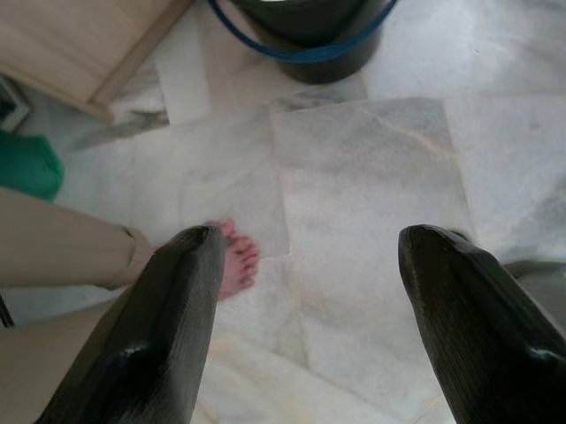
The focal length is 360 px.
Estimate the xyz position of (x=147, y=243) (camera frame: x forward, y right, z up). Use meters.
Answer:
(0.657, -0.252, -0.062)

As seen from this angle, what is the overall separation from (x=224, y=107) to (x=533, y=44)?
0.594 metres

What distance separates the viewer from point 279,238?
71.6 centimetres

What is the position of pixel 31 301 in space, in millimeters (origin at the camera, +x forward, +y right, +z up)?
(888, -625, -228)

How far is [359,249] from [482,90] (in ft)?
1.180

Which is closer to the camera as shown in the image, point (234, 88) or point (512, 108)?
point (512, 108)

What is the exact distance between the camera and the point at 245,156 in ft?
2.492

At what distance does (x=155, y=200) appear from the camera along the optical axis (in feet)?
2.678

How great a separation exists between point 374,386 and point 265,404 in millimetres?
210

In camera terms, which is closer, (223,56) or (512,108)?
(512,108)

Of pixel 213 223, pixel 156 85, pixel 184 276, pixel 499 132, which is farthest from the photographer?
pixel 156 85

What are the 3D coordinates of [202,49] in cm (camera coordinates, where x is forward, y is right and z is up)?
(82.7, -18.9, 36.6)

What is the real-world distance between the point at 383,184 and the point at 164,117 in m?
0.517

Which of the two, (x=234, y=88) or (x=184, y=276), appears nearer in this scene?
(x=184, y=276)

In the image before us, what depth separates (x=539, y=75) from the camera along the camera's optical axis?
24.70 inches

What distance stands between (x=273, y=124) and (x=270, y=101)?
0.052m

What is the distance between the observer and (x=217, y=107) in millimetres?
796

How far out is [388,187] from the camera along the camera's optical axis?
667mm

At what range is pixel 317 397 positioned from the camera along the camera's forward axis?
0.663 meters

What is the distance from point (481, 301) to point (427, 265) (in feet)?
0.067

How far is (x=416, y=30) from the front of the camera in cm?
69.3

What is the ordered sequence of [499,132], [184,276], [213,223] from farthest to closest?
1. [213,223]
2. [499,132]
3. [184,276]

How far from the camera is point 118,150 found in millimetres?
860
